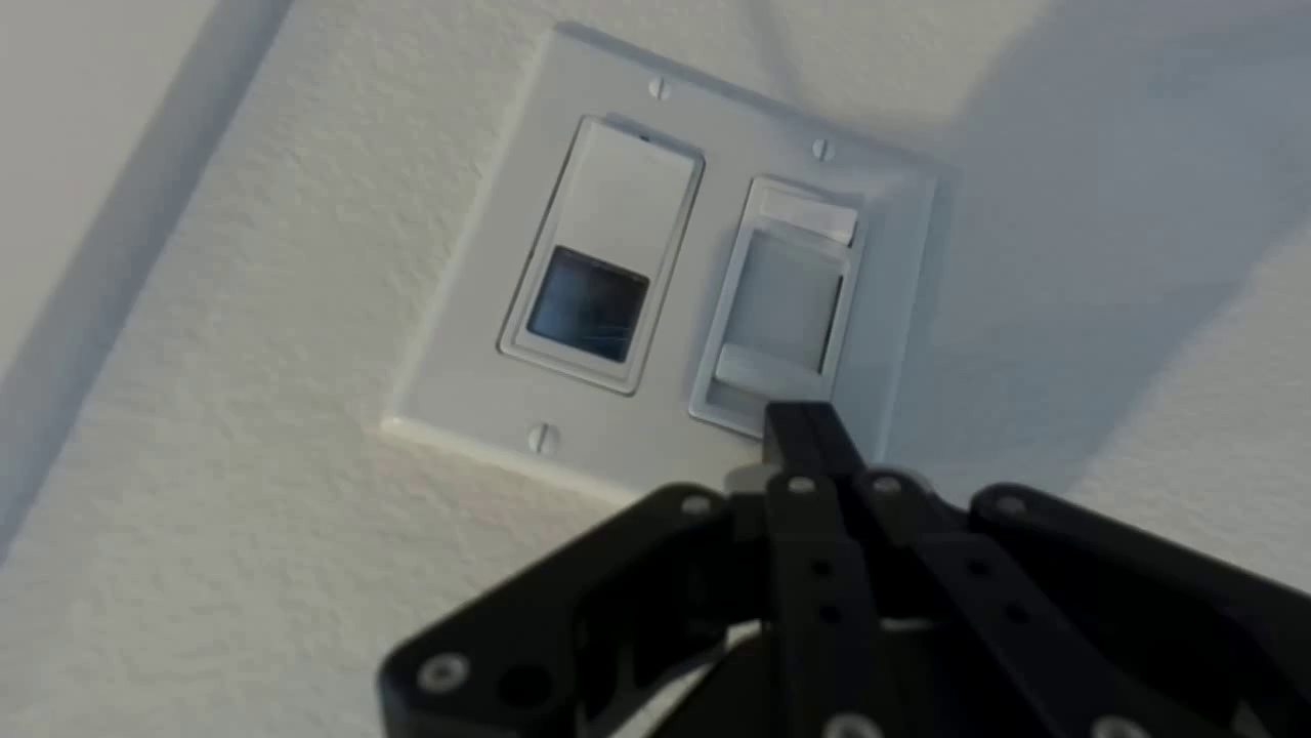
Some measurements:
Please work out how wide the switch plate near (691,298) is. Round it.

11 centimetres or so.

Depth of the switch plate near (691,298) from the viewer? Round it.

Roughly 18 centimetres from the viewpoint.

